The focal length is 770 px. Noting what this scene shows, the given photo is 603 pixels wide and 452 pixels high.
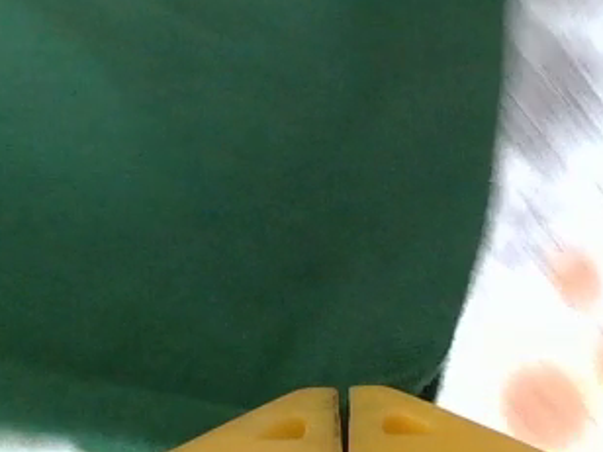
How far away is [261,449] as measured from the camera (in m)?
0.078

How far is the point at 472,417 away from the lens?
1.089 ft

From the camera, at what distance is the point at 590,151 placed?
308 mm

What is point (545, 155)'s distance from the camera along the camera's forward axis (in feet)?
1.044

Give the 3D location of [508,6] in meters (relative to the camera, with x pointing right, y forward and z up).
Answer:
(0.093, 0.331, 0.098)

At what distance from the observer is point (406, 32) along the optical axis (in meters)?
0.316

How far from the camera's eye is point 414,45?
0.315 m

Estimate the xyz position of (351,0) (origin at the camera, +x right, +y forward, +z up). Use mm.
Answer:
(21, 314, 95)

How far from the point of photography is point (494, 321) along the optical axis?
0.328m

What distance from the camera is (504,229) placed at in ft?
1.075

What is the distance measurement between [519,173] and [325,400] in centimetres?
25.6

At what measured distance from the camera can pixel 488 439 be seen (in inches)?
3.06

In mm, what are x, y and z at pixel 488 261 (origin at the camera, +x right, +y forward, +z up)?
(81, 331, -15)
